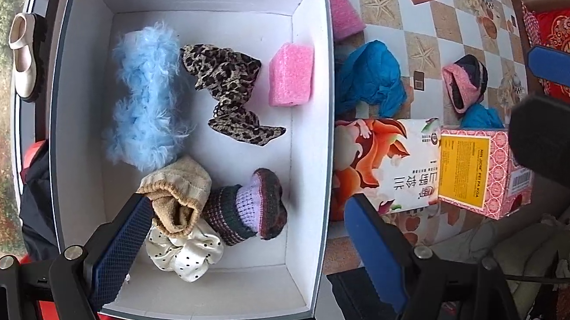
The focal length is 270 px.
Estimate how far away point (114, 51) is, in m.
0.213
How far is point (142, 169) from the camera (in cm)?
21.7
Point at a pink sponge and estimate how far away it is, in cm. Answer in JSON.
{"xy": [291, 64], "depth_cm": 20.3}
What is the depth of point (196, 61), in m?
0.211
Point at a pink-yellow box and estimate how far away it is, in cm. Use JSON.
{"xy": [465, 158], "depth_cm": 19.3}
